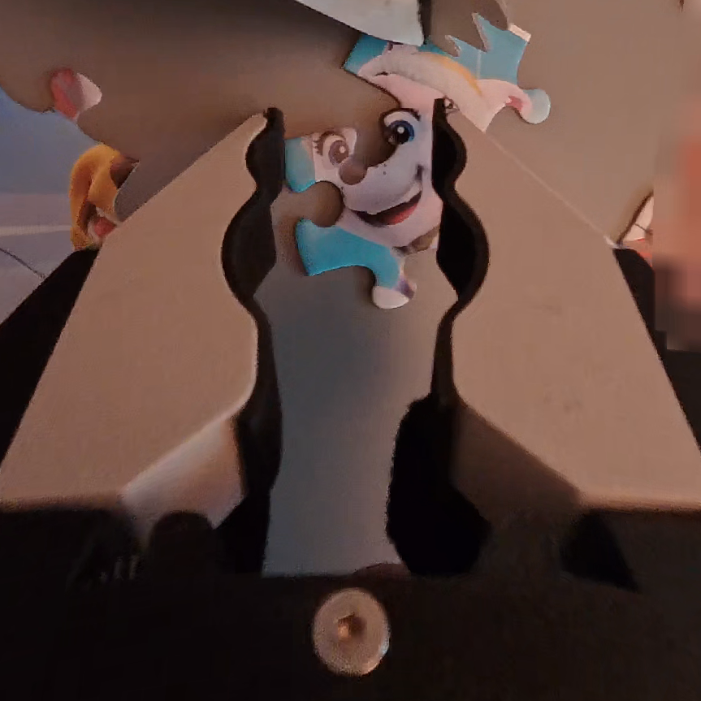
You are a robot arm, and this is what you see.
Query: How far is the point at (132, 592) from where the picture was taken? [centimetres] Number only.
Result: 5.9
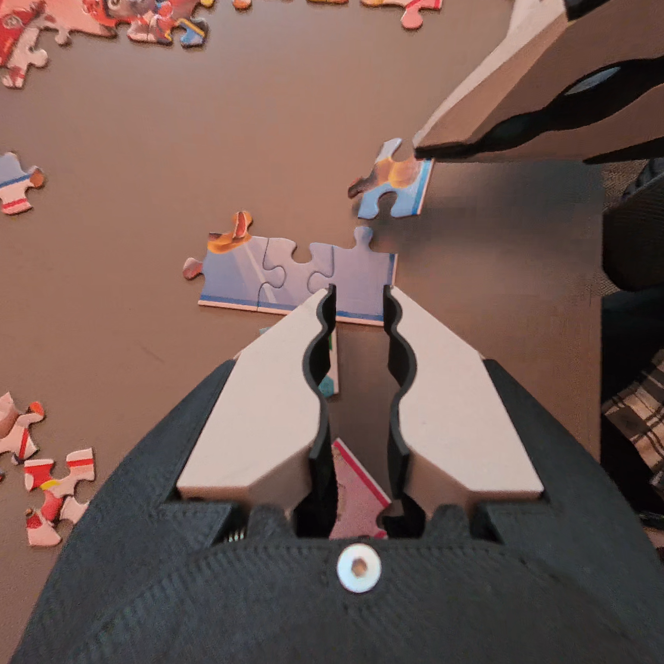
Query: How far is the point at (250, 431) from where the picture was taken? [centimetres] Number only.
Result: 7.6
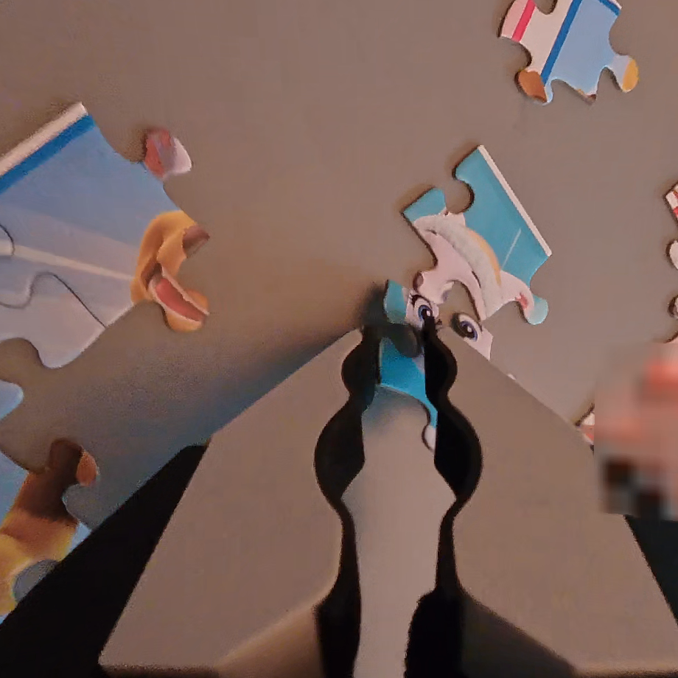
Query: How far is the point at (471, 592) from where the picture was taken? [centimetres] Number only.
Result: 6.7
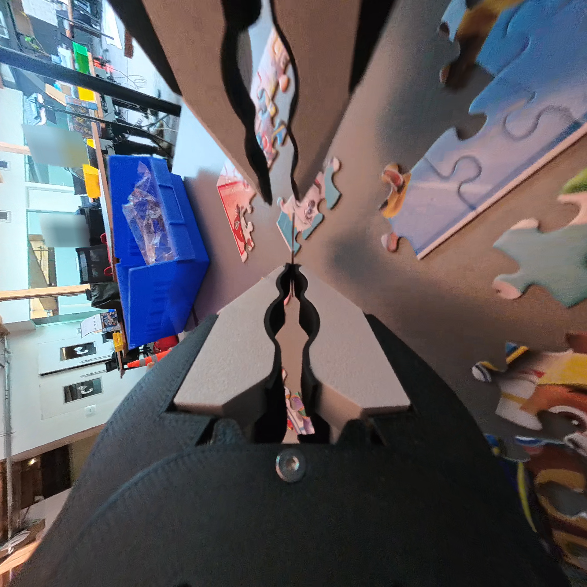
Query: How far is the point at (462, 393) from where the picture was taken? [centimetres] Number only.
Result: 11.8
